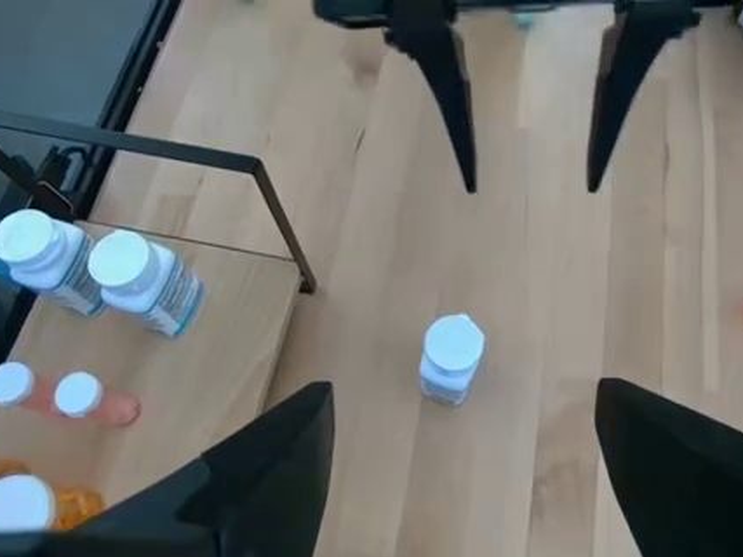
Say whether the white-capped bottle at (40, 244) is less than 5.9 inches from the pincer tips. No.
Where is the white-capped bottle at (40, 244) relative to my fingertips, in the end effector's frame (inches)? 10.0 inches left; 1.3 inches down; 10.2 inches forward.
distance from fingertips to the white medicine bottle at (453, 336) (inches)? 10.8 inches.
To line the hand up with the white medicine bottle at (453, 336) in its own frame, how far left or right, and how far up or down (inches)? 0.5 inches right; 3.8 inches down.
